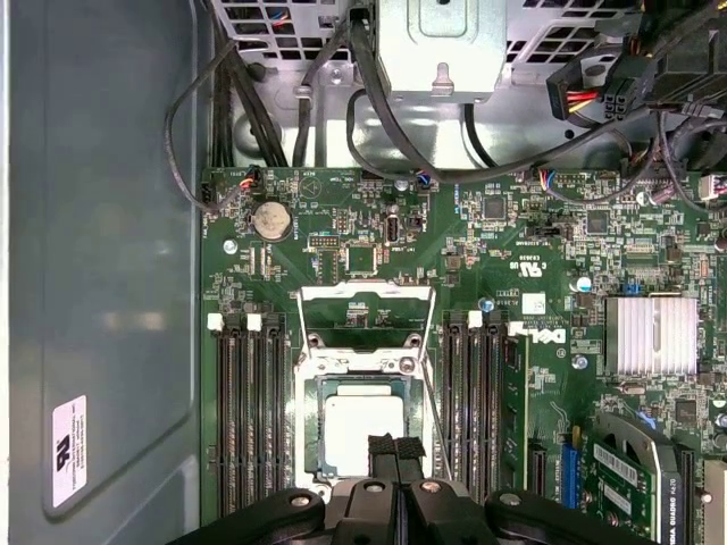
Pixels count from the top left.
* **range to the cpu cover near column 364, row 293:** 24.9cm
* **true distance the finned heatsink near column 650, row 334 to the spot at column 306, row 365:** 18.8cm
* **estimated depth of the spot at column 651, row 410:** 25.0cm
